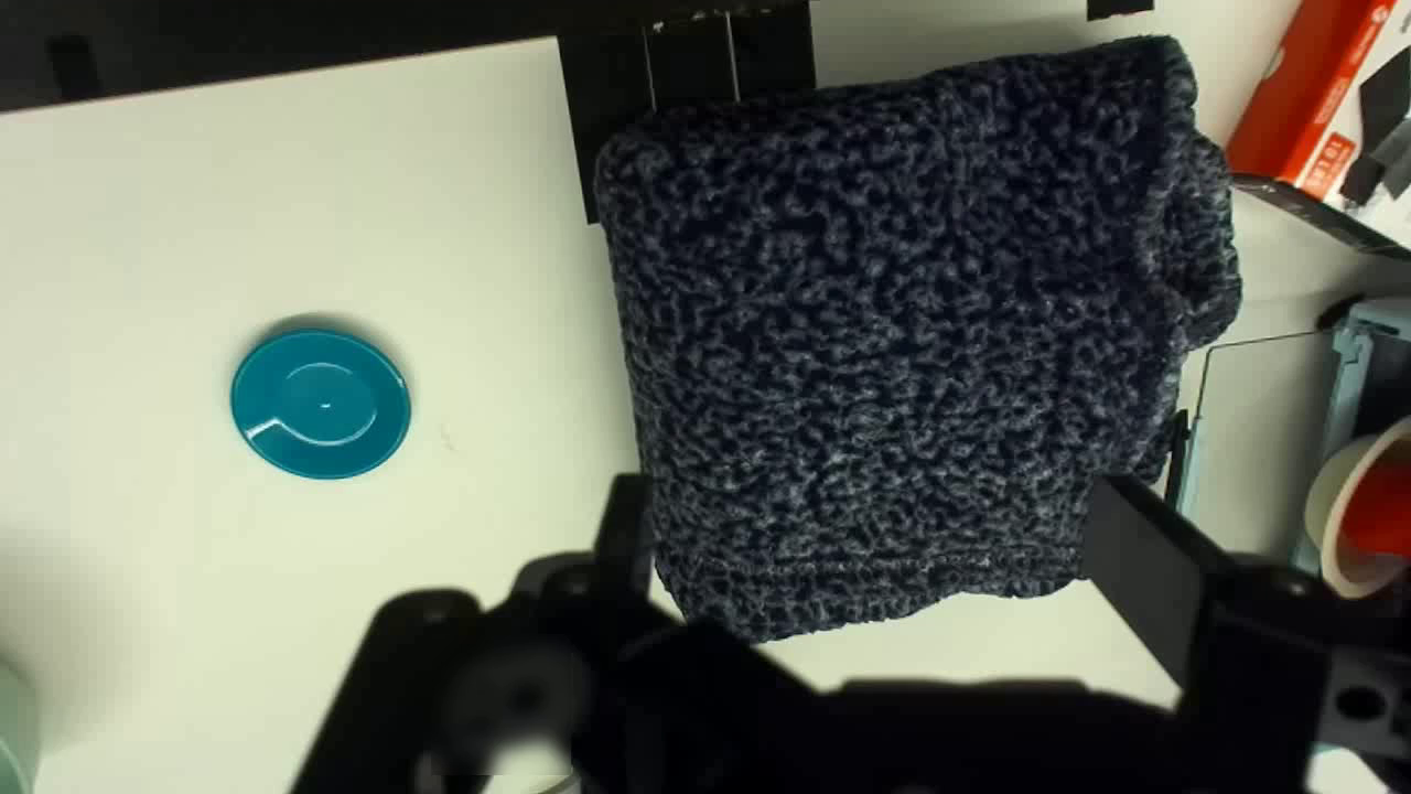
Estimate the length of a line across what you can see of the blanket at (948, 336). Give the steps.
Real size ≈ 36.9 cm
Opposite edges: (630, 390), (1243, 288)
Size in the image = √((1243 - 630)² + (390 - 288)²) = 621 px
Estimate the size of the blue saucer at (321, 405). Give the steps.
Real size ≈ 9.7 cm
Opposite edges: (302, 477), (338, 329)
Size in the image = √((338 - 302)² + (477 - 329)²) = 152 px
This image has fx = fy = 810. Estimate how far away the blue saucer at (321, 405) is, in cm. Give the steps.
Depth = focal length × real size / size in the image = 810 × 9.7 / 152 = 51.7 cm
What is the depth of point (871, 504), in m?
0.45
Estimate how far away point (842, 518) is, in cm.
45.4
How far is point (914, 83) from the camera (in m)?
0.41
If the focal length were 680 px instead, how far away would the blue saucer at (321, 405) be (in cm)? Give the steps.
Depth = focal length × real size / size in the image = 680 × 9.7 / 152 = 43.4 cm
